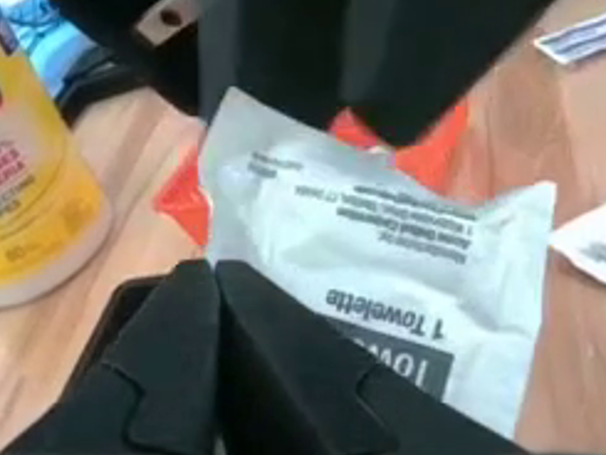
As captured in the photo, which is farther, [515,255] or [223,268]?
[515,255]

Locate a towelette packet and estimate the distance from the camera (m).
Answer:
(399, 268), 0.121 m

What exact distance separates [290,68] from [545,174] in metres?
0.253

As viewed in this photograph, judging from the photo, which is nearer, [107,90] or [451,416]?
[451,416]

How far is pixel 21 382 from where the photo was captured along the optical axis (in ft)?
1.276

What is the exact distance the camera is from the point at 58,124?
17.43 inches

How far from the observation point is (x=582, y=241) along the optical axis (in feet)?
1.103

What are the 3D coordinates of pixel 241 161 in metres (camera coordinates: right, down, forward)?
(-0.010, -0.010, 0.125)

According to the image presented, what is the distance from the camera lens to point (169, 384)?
71mm

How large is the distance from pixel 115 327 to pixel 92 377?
0.804 ft

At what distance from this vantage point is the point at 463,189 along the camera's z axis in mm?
392

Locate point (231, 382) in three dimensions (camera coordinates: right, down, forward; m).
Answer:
(-0.008, 0.017, 0.090)

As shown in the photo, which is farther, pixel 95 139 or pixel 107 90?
pixel 107 90

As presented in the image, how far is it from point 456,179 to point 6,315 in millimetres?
257

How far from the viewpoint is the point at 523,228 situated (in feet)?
0.417

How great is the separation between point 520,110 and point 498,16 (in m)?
0.315

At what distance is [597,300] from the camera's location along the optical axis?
313 millimetres

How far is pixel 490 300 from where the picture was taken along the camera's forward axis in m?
0.122
